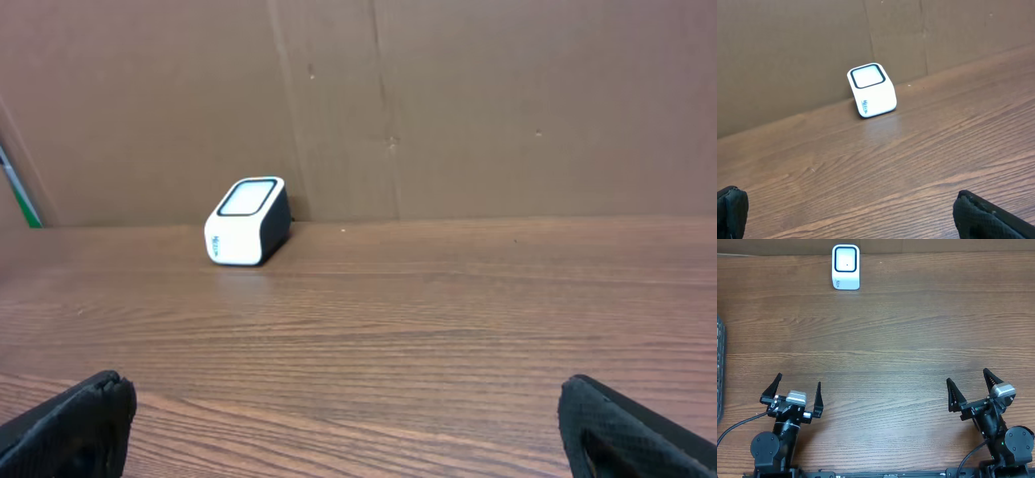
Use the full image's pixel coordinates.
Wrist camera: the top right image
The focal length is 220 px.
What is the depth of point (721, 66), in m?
0.558
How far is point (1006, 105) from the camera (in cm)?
41.6
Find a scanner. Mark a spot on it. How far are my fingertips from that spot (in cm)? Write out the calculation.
Where the fingertips would meet: pixel (846, 199), depth ≈ 9.5 cm
Scanner: pixel (872, 90), depth ≈ 48.0 cm
Ahead = object depth − fingertip depth = 48.0 − 9.5 = 38.5 cm
Right of the fingertips ≈ 5.3 cm
Down from the fingertips ≈ -10.2 cm
Total distance = √(ahead² + right² + down²) = √(38.5² + 5.3² + (-10.2)²) = 40.2 cm
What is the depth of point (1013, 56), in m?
0.601
